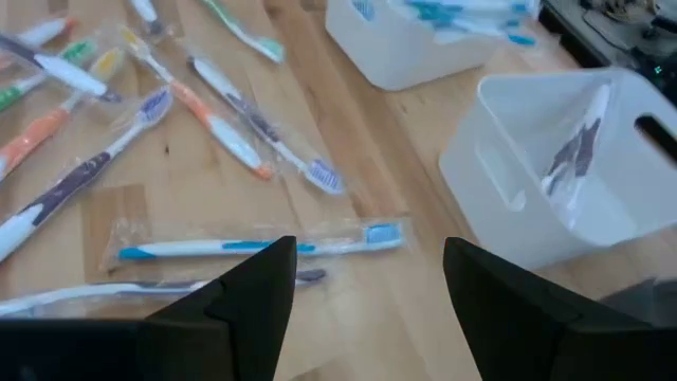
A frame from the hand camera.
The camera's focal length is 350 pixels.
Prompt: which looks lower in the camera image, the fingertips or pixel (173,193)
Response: The fingertips.

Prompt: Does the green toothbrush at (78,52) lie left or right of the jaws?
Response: Left.

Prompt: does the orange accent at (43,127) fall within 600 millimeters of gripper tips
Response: Yes.

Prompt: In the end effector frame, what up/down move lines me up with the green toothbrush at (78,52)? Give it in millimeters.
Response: Up: 64 millimeters.

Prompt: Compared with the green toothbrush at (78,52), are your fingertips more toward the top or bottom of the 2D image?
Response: Bottom.

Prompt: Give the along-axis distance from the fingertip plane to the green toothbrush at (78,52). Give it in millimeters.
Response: ~189 millimeters.

